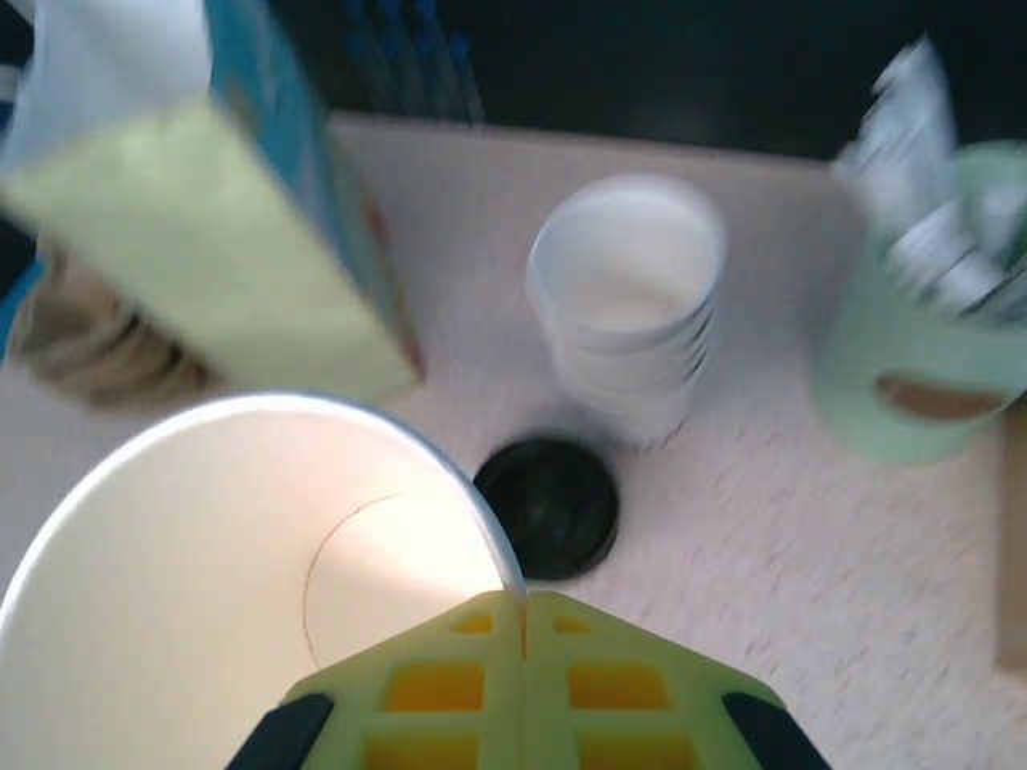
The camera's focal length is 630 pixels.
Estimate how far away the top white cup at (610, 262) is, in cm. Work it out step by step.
Physical size ≈ 8.7 cm
Edge pixels: (530, 262), (722, 262)
Size in pixels = 722 - 530 = 192 px
Depth = focal length × physical size / size in pixels = 630 × 8.7 / 192 = 28.5 cm
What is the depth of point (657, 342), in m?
0.28
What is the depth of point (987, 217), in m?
0.29
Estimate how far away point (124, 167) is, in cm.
27.9
